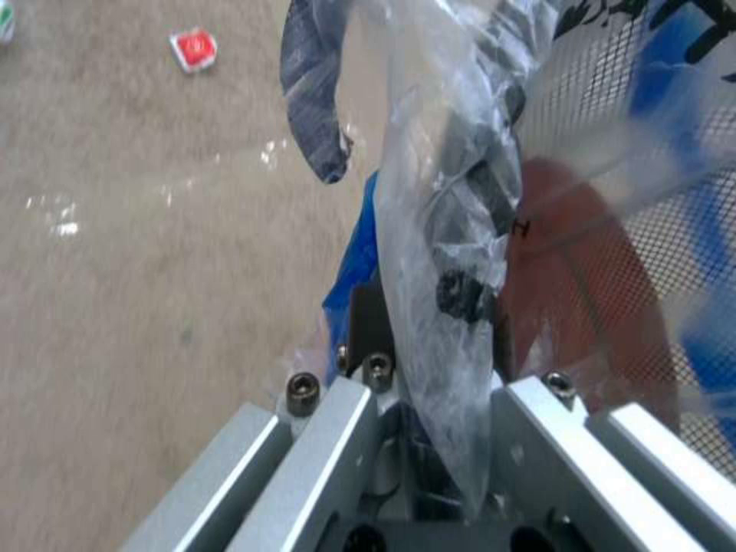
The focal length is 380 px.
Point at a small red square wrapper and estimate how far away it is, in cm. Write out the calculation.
Pixel: (195, 47)
Endpoints: (176, 56), (215, 41)
Size in the image = √((215 - 176)² + (56 - 41)²) = 42 px
Real size ≈ 5.1 cm
Distance from the camera = focal length × real size / size in the image = 380 × 5.1 / 42 = 46.1 cm
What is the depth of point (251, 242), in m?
0.446
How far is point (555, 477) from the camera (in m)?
0.072
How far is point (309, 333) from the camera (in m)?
0.444
